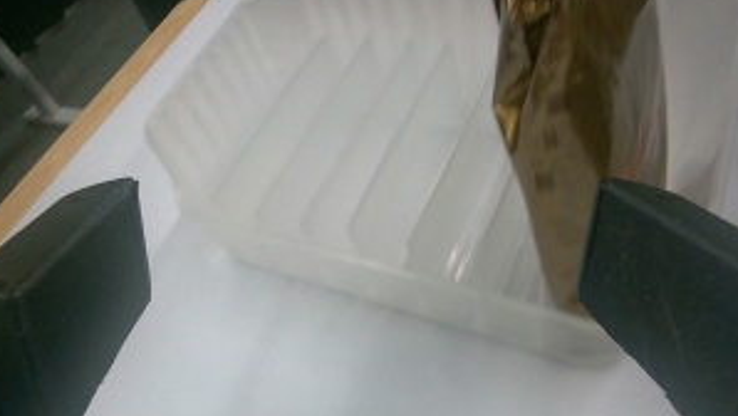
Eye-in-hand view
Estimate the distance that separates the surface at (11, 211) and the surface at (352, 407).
33.4 centimeters
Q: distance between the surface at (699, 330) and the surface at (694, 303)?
0.4 centimeters
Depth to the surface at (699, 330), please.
7.9 centimeters
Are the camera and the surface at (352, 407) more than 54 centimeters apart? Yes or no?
No
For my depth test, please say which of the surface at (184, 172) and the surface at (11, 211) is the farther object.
The surface at (11, 211)
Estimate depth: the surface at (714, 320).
7.6 centimeters
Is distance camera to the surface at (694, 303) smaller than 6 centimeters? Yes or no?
No
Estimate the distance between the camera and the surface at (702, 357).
7.8 centimeters
